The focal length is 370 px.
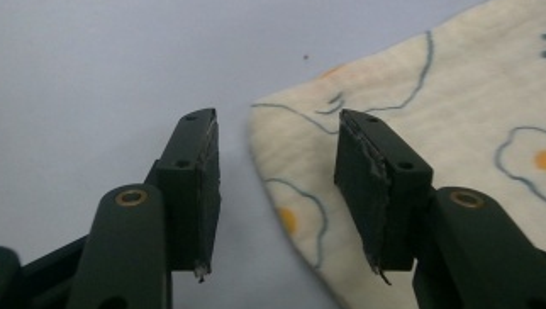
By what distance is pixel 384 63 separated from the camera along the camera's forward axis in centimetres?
13.8

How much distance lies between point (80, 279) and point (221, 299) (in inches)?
2.18

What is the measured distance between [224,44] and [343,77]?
4.7cm

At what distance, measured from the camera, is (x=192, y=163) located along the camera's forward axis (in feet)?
0.255

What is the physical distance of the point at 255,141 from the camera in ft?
0.404

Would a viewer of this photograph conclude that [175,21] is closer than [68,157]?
No

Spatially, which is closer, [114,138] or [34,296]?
[34,296]

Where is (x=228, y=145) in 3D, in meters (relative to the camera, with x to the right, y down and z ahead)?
(-0.015, -0.003, 0.123)

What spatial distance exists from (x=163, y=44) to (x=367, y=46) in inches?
3.07

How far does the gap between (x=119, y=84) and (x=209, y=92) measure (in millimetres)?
33

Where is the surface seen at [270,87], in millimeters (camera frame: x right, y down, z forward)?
(-1, -24, 133)

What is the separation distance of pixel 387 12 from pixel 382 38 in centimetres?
1.4

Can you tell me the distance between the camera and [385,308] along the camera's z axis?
9.7cm

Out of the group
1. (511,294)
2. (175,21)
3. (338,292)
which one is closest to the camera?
(511,294)

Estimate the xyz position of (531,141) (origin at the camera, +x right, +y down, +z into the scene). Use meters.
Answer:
(0.086, -0.004, 0.126)

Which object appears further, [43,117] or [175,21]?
[175,21]

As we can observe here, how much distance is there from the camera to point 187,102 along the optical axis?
0.424 ft

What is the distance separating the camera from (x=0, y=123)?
0.403 feet

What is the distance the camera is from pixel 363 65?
0.451 feet

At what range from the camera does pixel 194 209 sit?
0.077 meters

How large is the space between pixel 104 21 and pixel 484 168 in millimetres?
148

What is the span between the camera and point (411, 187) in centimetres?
7.0

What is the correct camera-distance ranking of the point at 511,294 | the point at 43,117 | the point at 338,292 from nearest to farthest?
the point at 511,294
the point at 338,292
the point at 43,117
